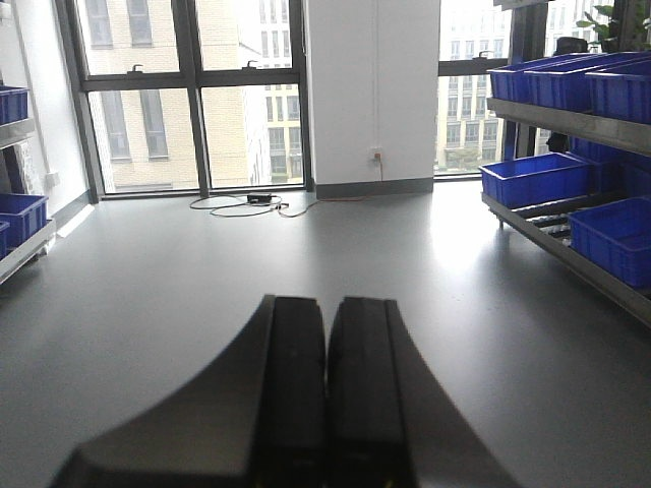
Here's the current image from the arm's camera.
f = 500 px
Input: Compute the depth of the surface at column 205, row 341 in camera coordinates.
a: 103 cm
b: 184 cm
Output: b
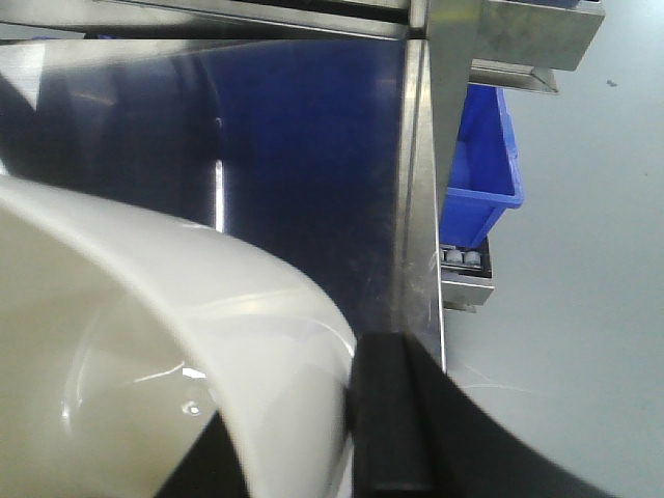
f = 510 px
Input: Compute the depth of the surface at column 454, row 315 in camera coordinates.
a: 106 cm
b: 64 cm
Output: a
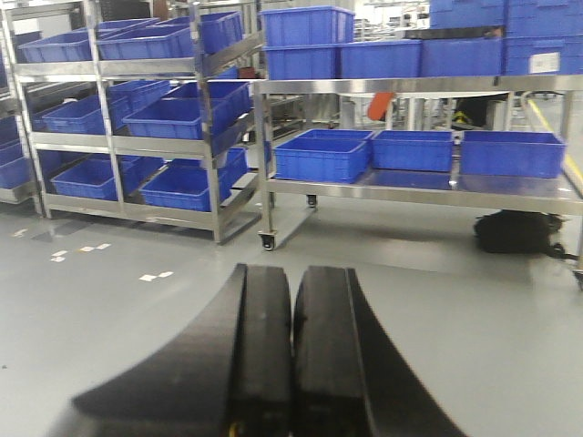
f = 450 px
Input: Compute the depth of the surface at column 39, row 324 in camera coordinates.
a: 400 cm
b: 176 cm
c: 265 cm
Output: b
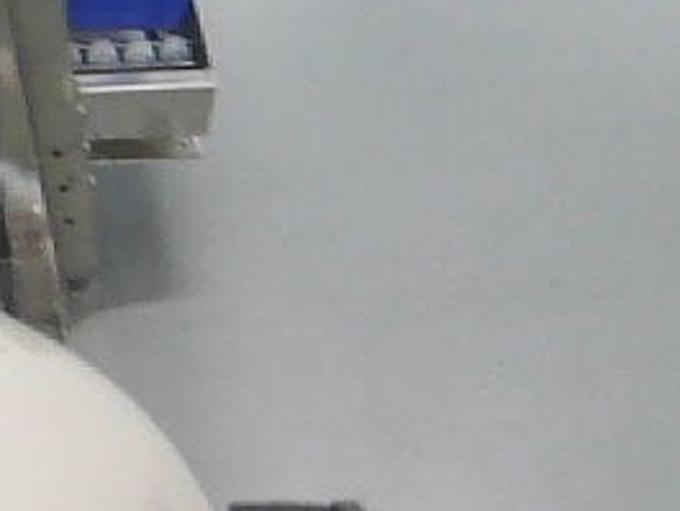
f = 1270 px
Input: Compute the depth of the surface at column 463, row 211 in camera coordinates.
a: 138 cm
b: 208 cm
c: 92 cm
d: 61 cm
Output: a
